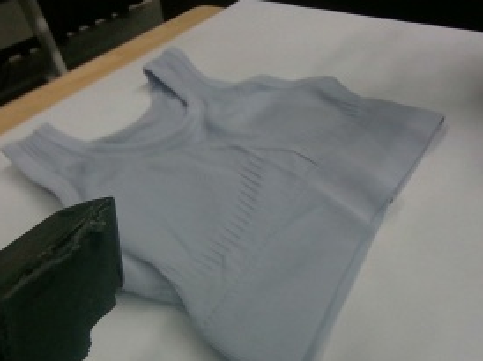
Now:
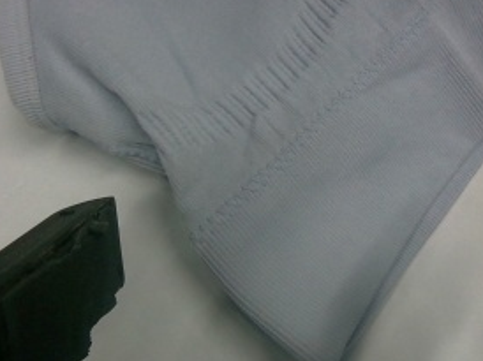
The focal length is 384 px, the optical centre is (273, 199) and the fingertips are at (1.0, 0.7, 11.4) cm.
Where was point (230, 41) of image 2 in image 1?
[202, 220]
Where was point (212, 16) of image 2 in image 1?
[190, 209]
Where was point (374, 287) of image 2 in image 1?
[315, 329]
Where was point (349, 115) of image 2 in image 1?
[277, 244]
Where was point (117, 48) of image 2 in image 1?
[143, 238]
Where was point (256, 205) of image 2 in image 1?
[234, 303]
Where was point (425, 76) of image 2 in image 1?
[316, 213]
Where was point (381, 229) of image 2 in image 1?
[311, 302]
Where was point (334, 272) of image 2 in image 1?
[286, 329]
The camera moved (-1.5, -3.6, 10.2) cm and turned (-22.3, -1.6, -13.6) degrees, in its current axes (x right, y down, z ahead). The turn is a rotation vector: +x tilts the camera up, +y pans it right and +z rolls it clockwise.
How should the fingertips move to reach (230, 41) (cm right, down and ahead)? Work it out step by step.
Match in image 1: (202, 220)
Lens distortion: small
Corrected for the turn = (202, 220) rotated by (22.3, 1.6, 13.6) degrees = (224, 50)
Shift in y = 50 - 41 = 9 px, too small to triangulate
Estimated depth: about 14.7 cm
Right of the camera = (x - centre x) * depth / focal length = (230 - 273) * 14.7 / 384 = -1.6 cm
Down from the camera = (y - centre y) * depth / focal length = (41 - 199) * 14.7 / 384 = -6.0 cm
From the fingertips = (right, down, depth) - fingertips = (-1.6, -6.0, 14.7) - (1.0, 0.7, 11.4) = (-2.6, -6.7, 3.3) cm
Between the fingers? no
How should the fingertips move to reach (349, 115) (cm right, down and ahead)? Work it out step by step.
Match in image 1: (277, 244)
Lens distortion: small
Corrected for the turn = (277, 244) rotated by (22.3, 1.6, 13.6) degrees = (295, 94)
Shift in x = 295 - 349 = -54 px
Pixels from centre = 295 - 273 = 22 px
Depth = (focal length * move right - pixels from centre * move ahead) / shift = (384 * (-1.5) - 22 * 10.2) / (-54) = (-576 - 224.4) / (-54) = -800.4 / (-54) = 14.8 cm
Right of the camera = (x - centre x) * depth / focal length = (349 - 273) * 14.8 / 384 = 2.9 cm
Down from the camera = (y - centre y) * depth / focal length = (115 - 199) * 14.8 / 384 = -3.2 cm
From the fingertips = (right, down, depth) - fingertips = (2.9, -3.2, 14.8) - (1.0, 0.7, 11.4) = (1.9, -3.9, 3.4) cm
Between the fingers? no
